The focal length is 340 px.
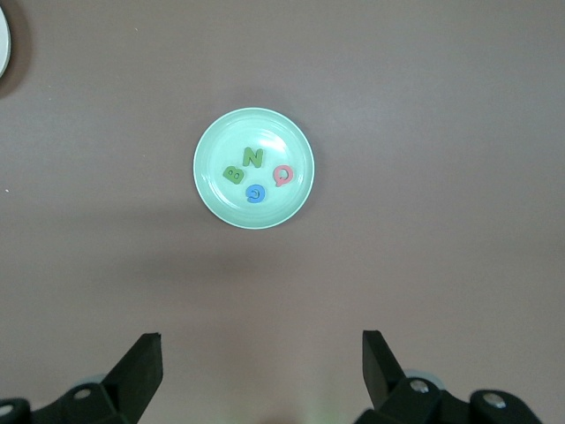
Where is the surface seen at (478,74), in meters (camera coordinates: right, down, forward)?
(0.322, -0.231, 0.563)

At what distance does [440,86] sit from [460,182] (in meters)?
0.167

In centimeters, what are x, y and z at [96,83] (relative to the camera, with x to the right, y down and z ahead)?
(-30.9, -21.4, 55.7)

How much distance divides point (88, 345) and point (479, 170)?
0.777m

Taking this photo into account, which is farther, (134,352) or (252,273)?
(252,273)

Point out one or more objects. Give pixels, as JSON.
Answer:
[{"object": "cream plate", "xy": [3, 40]}]

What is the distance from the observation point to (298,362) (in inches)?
25.39

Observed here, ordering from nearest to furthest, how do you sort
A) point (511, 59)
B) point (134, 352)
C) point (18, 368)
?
point (134, 352) → point (511, 59) → point (18, 368)

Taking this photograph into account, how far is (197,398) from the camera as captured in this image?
65.4 centimetres

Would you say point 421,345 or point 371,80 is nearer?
point 371,80

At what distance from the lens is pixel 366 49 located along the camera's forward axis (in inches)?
21.83

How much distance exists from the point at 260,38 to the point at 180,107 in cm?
17.3

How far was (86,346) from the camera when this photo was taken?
634mm

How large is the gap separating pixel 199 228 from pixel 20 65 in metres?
0.390

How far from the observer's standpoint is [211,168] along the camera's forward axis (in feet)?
1.885

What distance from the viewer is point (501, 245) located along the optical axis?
2.007ft

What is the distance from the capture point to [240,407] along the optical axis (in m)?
0.659

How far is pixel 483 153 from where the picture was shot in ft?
1.916
